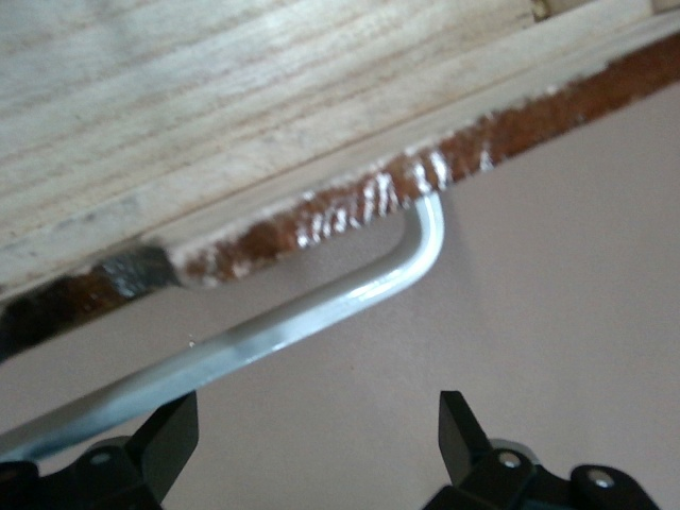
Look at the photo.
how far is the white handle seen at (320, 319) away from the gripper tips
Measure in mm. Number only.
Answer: 52
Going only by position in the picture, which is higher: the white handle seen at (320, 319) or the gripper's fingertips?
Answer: the white handle seen at (320, 319)
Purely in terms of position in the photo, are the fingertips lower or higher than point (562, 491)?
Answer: higher
